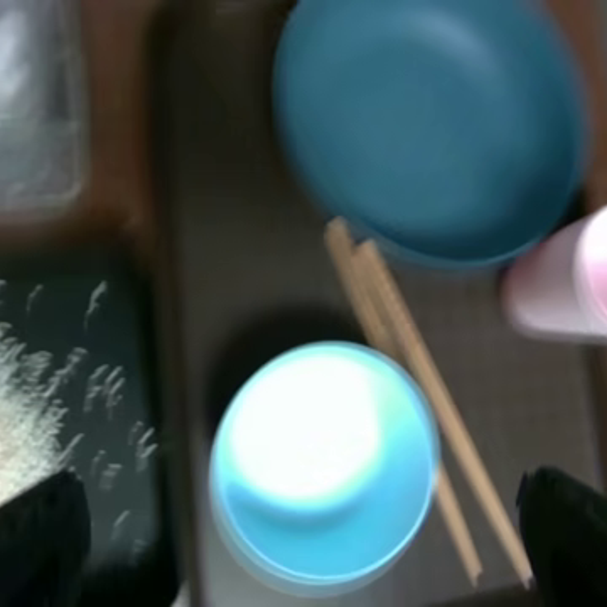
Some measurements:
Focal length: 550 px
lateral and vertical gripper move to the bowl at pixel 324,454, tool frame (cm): right 1.5; down 15.3
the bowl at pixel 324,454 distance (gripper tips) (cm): 24.0
